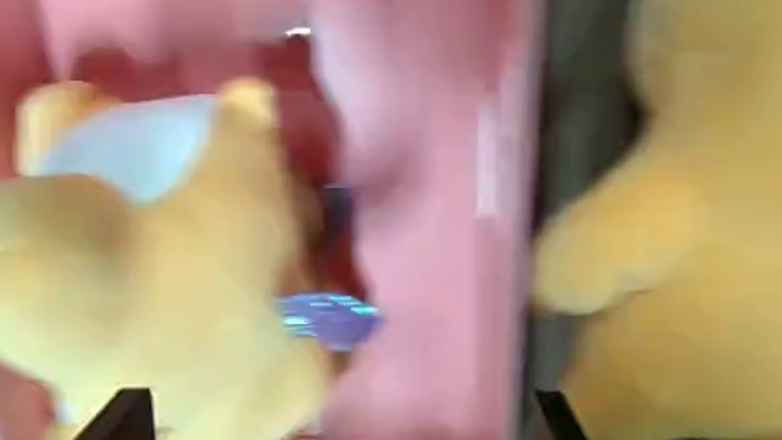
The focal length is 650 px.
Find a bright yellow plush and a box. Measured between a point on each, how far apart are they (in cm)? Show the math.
Bright yellow plush: at (96, 291), depth ~ 19.0 cm
Box: at (423, 17), depth ~ 30.5 cm
Gap across the image ~ 15.1 cm
Depth gap = 30.5 - 19.0 = 11.5 cm
Total distance = sqrt(gap across the image**2 + depth gap**2) = sqrt(15.1**2 + 11.5**2) = 19.0 cm
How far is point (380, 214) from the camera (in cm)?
35.0
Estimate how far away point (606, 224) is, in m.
0.195
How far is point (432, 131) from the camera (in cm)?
32.8
